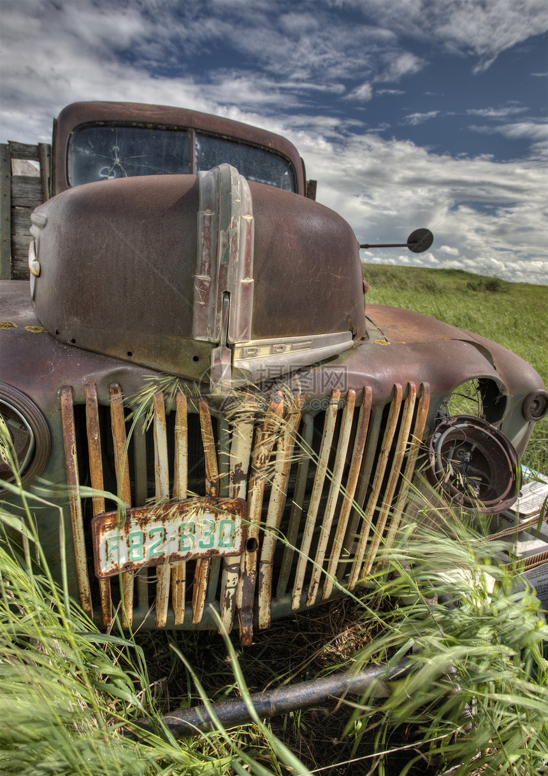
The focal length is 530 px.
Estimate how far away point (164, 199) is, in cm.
105.1
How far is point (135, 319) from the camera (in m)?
1.07
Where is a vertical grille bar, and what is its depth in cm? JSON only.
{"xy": [255, 514], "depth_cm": 110.3}
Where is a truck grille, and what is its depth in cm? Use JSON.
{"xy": [260, 463], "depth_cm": 107.7}
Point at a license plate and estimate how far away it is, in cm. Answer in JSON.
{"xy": [166, 535], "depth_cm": 103.4}
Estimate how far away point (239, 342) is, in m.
1.04
